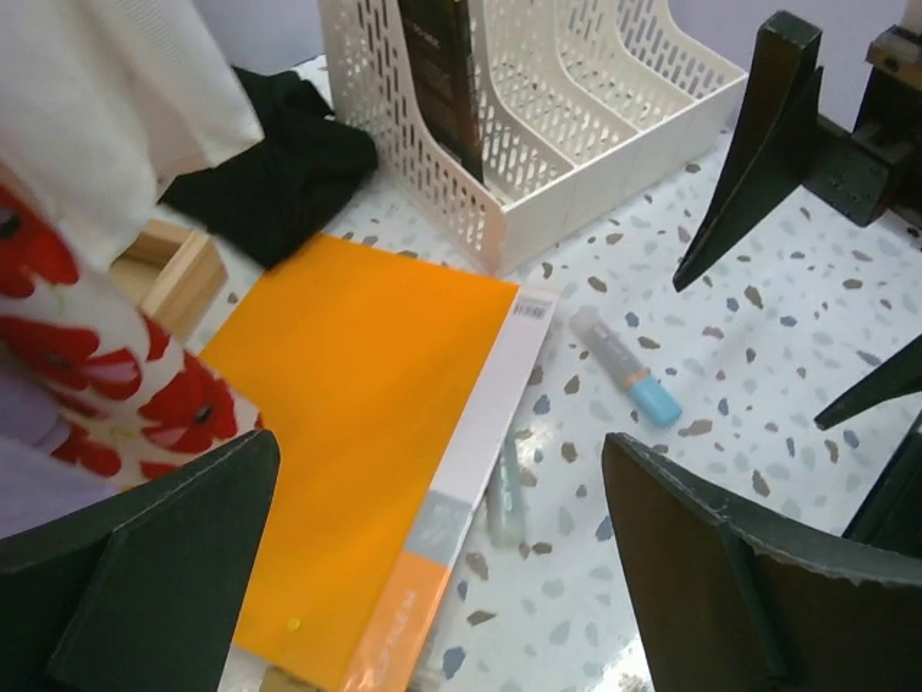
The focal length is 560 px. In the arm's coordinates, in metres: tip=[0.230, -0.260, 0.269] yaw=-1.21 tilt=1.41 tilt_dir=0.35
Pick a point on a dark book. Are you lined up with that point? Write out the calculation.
Dark book: at (438, 72)
Spot straight below the gripper: (434, 593)
Offset right in the image ≈ -0.007 m
Offset up in the image ≈ 0.353 m
Image right, in the arm's axes = (cos(yaw), sin(yaw)) = (cos(-1.21), sin(-1.21)) = (0.353, -0.936)
Image up, in the arm's axes = (-sin(yaw), cos(yaw)) = (0.936, 0.353)
Move = offset right * image right + offset up * image up = -0.007 * (0.353, -0.936) + 0.353 * (0.936, 0.353) = (0.328, 0.131) m
Goal = tip + move = (0.230, -0.260) + (0.328, 0.131) = (0.558, -0.129) m
Distance to move = sqrt(0.328^2 + 0.131^2) = 0.353 m
Lined up (within 0.02 m)? 0.353 >= 0.02, so no
